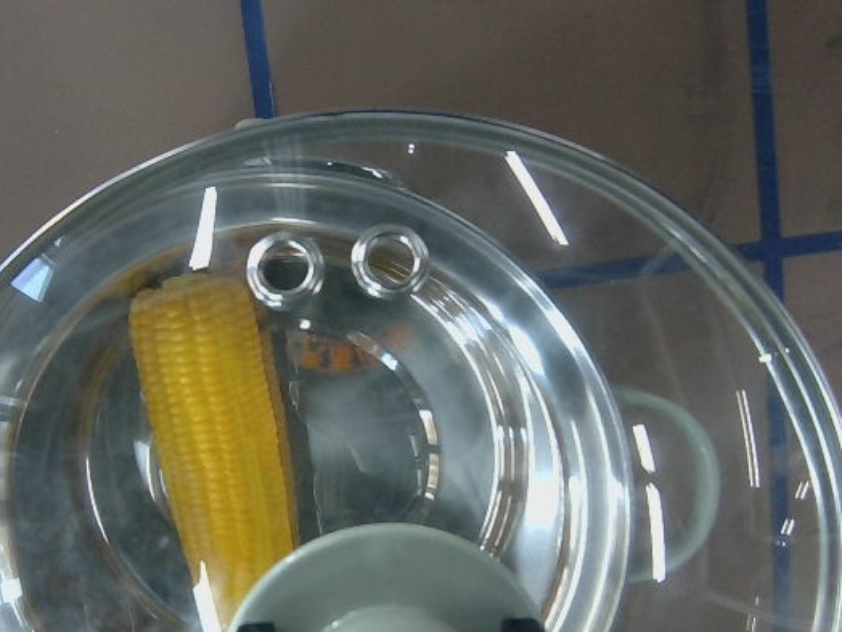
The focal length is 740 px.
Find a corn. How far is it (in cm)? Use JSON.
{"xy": [204, 361], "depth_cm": 25.2}
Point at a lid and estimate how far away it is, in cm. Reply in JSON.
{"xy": [479, 288], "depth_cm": 25.3}
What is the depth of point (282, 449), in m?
0.28
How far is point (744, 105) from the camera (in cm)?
36.5
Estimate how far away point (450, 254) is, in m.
0.25
